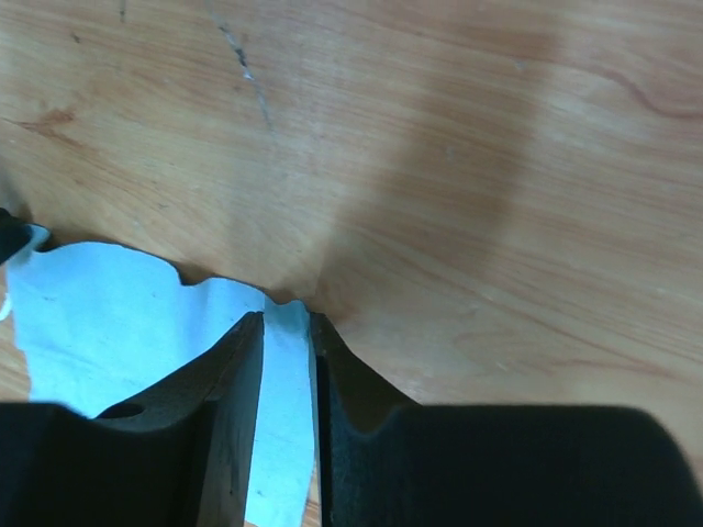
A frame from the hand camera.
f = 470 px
Is the spot at (7,51) nearer to the point the photo was taken from than the spot at (567,76)?
Options: No | Yes
=> No
Please report the distance between the lens and the spot at (224,209).
Options: 9.8cm | 13.9cm
=> 13.9cm
Kindly provide the distance between the spot at (216,309) and the spot at (567,76).
Options: 17.9cm | 12.0cm
=> 12.0cm
